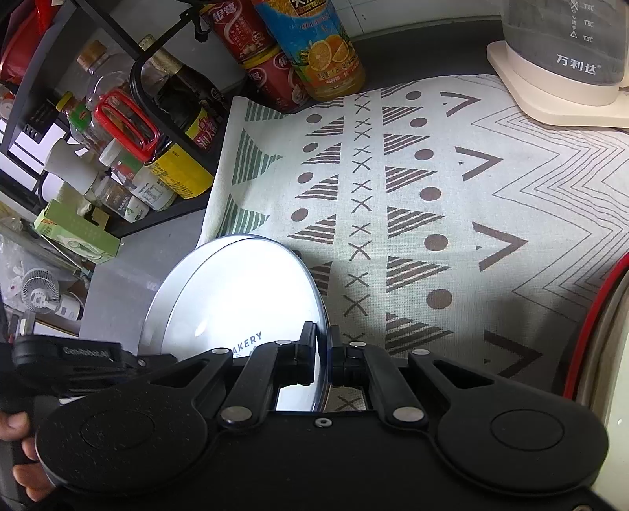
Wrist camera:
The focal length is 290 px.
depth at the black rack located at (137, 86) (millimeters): 185
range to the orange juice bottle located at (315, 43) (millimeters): 254
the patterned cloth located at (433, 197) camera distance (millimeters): 222
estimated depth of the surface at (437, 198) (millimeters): 220
